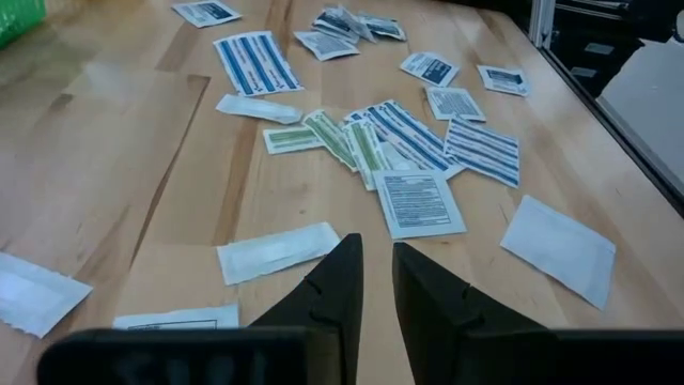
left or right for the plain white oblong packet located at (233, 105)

Left.

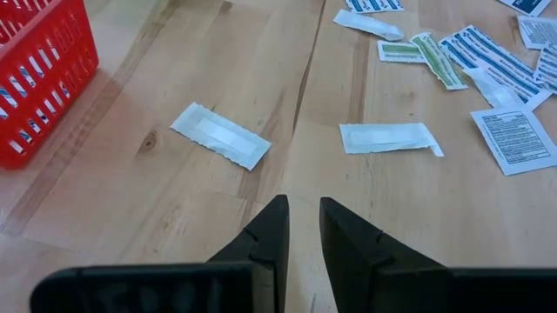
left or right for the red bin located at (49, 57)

Left.

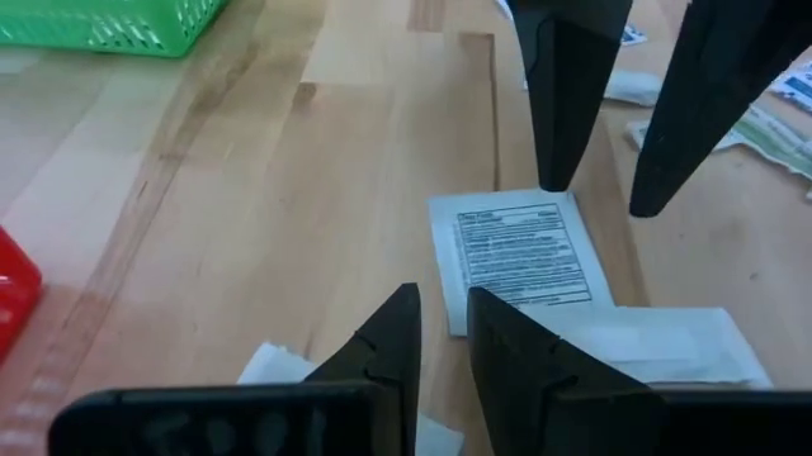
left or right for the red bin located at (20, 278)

Left.

